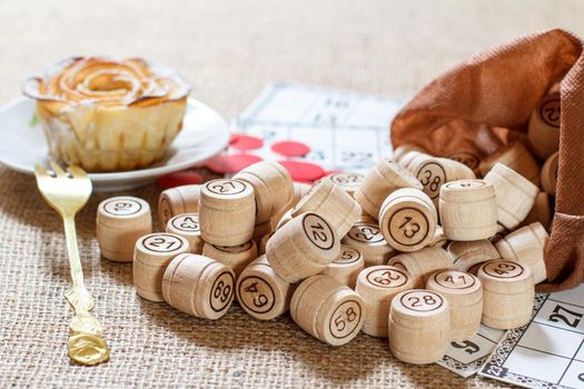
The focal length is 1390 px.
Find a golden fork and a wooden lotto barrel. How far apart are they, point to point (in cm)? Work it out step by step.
Golden fork: at (77, 296), depth ≈ 63.5 cm
Wooden lotto barrel: at (419, 326), depth ≈ 59.4 cm
Offset across the image ≈ 15.3 cm
Depth offset = 63.5 - 59.4 = 4.1 cm
Straight-line distance = √(offset across the image² + depth offset²) = √(15.3² + 4.1²) = 15.8 cm
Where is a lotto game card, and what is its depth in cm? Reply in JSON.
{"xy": [322, 125], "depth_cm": 85.2}
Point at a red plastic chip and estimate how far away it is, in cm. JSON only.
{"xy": [290, 149], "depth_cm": 81.1}
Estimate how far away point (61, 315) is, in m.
0.628
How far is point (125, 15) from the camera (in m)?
1.041
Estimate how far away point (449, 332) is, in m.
0.604
